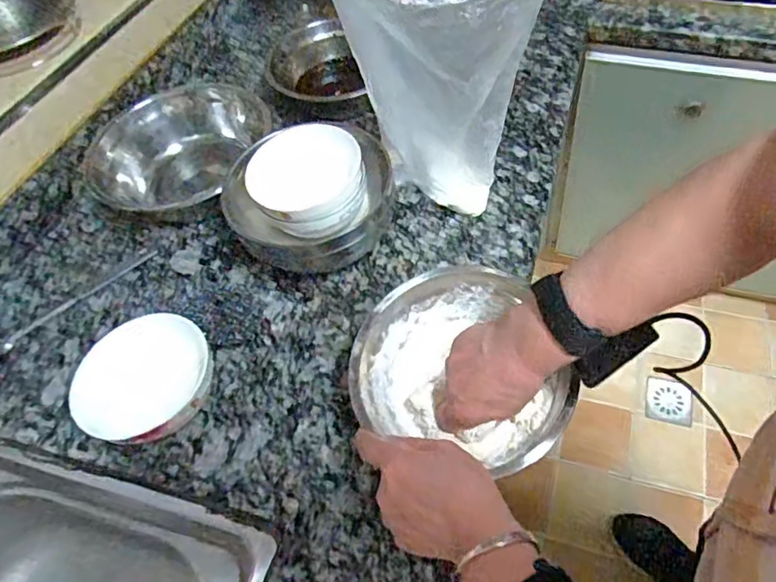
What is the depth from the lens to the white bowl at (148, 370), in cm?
51.6
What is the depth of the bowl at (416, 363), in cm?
51.1
